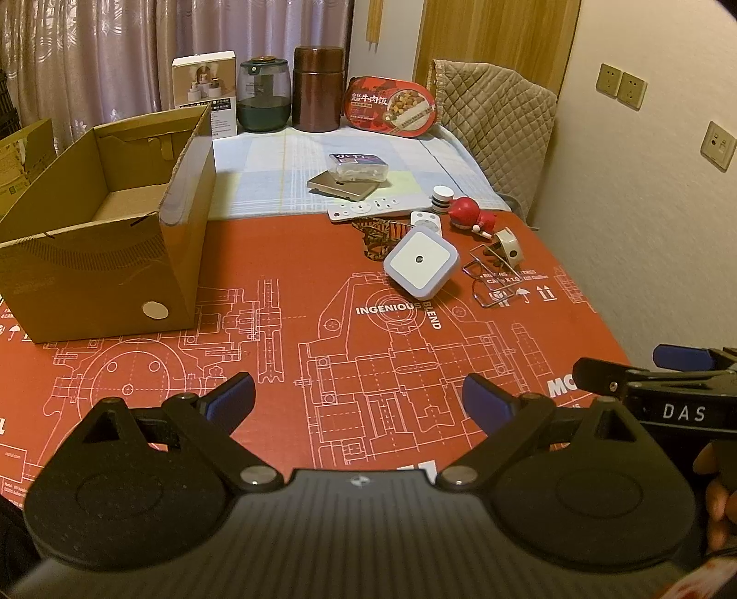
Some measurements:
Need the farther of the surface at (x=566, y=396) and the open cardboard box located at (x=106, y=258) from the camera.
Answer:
I think the surface at (x=566, y=396).
